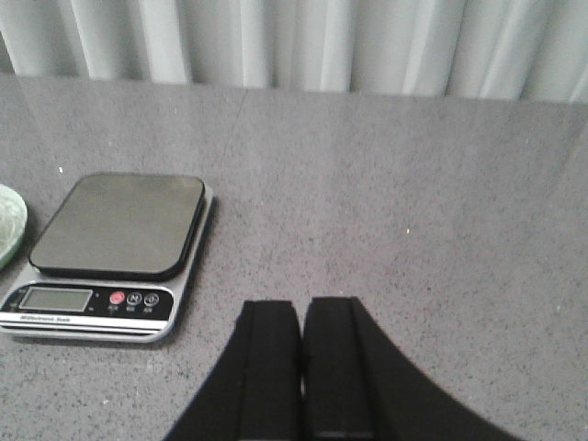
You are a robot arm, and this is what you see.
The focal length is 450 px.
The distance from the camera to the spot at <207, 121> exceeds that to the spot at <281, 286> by 9.3 in.
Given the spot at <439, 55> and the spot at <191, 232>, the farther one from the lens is the spot at <439, 55>.
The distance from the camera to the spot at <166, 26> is 27.9 in.
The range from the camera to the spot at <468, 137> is 25.6 in.
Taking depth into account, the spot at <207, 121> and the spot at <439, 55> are 14.8 in apart.
